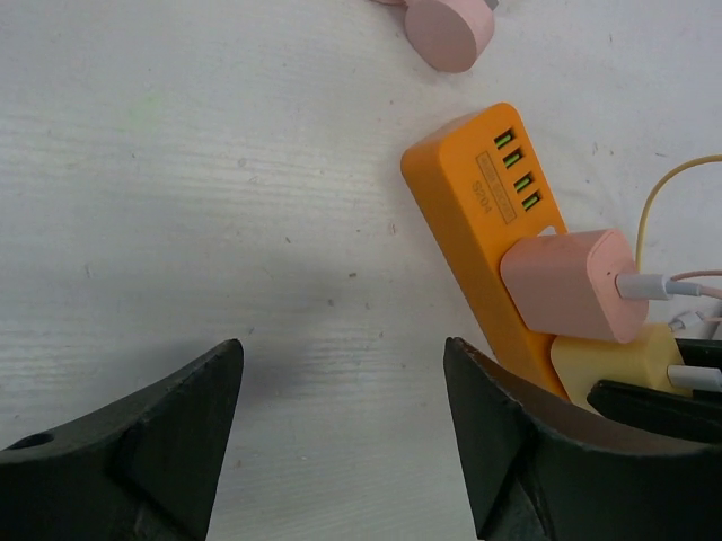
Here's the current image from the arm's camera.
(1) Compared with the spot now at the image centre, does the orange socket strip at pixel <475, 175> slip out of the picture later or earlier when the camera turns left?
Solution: Earlier
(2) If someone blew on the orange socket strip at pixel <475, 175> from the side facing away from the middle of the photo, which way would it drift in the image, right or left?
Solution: Left
